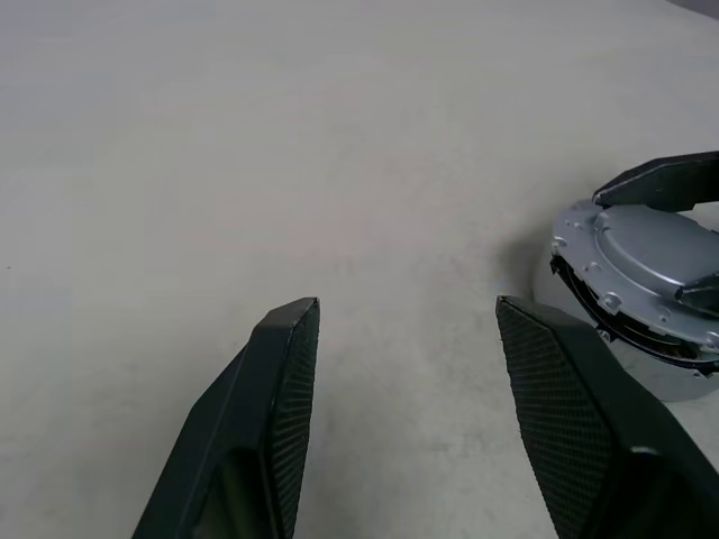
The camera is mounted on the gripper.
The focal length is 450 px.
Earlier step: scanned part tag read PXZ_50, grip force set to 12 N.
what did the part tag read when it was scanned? PXZ_50
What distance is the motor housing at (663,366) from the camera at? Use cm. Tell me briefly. 16.4 cm.
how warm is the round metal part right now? Can't tell its temperature from a photo.
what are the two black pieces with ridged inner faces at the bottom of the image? gripper fingers
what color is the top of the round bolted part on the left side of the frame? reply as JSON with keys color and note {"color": "silver-grey", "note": "the round bolted part is on the right side, not the left"}
